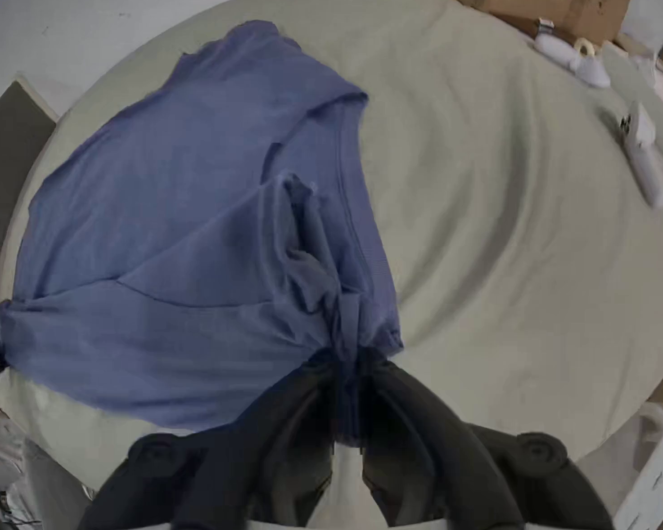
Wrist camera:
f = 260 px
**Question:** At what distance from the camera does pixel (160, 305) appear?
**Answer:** 14.8 centimeters.

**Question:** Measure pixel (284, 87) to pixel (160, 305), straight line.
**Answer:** 21.3 centimeters.

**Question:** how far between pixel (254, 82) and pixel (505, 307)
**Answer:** 29.3 centimeters.

